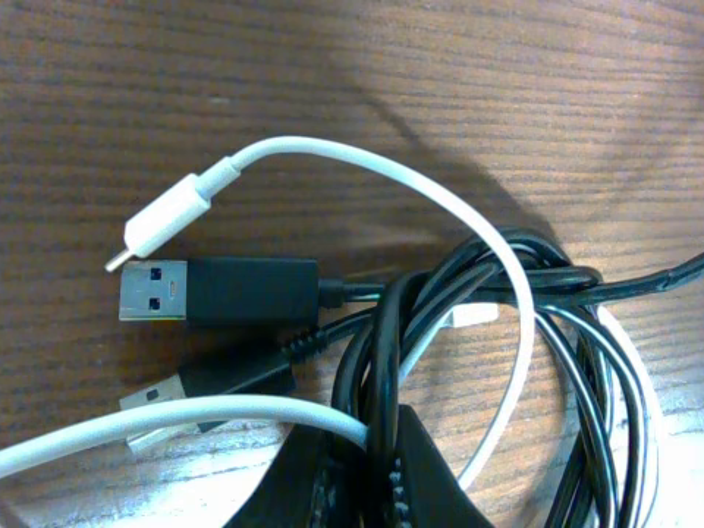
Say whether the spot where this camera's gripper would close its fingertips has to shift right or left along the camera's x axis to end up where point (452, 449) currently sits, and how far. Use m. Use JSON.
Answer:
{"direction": "right", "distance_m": 0.027}

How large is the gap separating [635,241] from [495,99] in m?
0.070

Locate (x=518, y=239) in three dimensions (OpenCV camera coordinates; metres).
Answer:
(0.044, -0.006, 0.125)

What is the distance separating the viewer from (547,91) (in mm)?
135

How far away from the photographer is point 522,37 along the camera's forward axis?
0.130 meters

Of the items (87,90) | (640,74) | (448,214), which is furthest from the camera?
(640,74)

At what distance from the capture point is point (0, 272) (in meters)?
0.091

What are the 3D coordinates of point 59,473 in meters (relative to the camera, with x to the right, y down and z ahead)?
(-0.059, 0.042, 0.097)

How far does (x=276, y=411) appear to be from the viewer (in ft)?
0.272

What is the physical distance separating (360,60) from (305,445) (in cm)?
8.7

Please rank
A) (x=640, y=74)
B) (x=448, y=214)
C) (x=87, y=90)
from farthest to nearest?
(x=640, y=74), (x=448, y=214), (x=87, y=90)

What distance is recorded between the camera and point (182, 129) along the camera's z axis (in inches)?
3.95

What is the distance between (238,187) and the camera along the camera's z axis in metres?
0.105

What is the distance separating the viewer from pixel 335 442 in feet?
0.265

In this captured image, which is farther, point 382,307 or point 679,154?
point 679,154

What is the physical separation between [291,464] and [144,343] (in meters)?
0.049

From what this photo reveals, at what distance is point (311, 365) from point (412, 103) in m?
0.070

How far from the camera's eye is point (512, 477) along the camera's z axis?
0.141m

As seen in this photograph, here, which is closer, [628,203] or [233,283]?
[233,283]

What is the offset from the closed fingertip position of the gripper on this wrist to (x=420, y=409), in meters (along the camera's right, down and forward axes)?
(0.017, 0.005, 0.032)

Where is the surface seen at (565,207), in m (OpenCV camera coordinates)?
(0.064, -0.017, 0.140)

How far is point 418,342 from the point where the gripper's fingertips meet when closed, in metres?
0.023

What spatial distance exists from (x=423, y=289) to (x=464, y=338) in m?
0.029

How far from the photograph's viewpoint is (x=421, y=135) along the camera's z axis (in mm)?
121

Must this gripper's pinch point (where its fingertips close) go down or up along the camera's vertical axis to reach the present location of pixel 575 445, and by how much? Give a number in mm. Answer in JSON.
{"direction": "down", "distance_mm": 21}

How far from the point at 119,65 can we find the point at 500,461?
140mm

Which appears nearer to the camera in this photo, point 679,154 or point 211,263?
point 211,263
